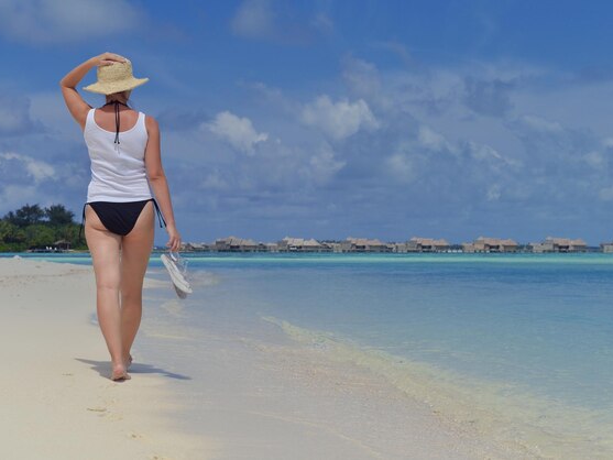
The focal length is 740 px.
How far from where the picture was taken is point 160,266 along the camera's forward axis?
1794 inches

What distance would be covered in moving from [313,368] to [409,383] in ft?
2.87

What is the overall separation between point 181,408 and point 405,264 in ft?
187

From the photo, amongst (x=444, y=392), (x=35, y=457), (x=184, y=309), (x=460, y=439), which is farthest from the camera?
(x=184, y=309)

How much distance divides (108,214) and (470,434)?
2.61m

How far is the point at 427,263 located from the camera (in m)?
66.5

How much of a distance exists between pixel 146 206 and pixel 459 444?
234 centimetres

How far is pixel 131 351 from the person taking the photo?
242 inches

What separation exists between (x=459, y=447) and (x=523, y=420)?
3.89ft

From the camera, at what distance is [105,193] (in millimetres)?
4528

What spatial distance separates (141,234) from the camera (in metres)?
4.59

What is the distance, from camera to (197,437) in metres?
3.41

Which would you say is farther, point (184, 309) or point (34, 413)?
point (184, 309)

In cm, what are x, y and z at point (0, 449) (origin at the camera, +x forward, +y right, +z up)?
(295, -123, -88)

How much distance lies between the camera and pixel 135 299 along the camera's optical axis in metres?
4.82

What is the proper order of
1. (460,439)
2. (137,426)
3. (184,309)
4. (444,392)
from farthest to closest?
(184,309) → (444,392) → (460,439) → (137,426)

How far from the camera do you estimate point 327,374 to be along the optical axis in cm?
621

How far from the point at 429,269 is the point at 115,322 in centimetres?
4311

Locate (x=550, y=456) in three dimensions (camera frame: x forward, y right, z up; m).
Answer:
(4.23, 1.41, -1.30)

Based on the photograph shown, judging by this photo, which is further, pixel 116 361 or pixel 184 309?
pixel 184 309

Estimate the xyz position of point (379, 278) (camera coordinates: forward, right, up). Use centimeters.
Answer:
(2849, 281, -190)

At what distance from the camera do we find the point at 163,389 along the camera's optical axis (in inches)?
176

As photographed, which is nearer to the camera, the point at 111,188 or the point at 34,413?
the point at 34,413
